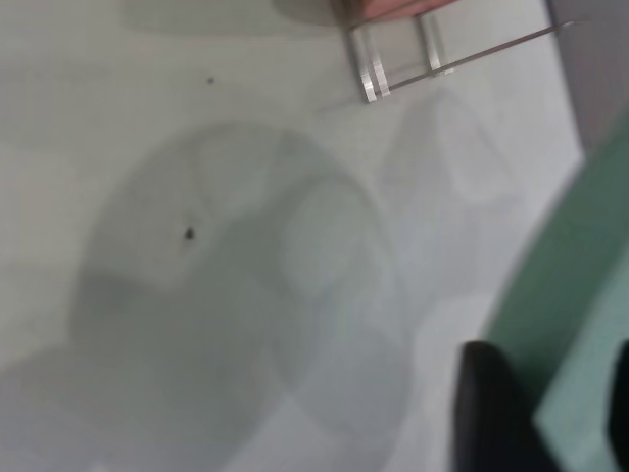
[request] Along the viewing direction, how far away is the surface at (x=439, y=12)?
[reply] Roughly 16 inches.
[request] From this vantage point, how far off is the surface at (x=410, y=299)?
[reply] Roughly 14 inches.
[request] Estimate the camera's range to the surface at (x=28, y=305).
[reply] Roughly 7 inches.
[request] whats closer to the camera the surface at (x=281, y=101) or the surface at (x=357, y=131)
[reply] The surface at (x=281, y=101).
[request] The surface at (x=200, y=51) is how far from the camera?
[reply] Roughly 10 inches.
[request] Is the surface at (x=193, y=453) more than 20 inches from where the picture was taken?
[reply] No.
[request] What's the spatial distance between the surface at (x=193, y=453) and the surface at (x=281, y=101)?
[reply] Roughly 6 inches.
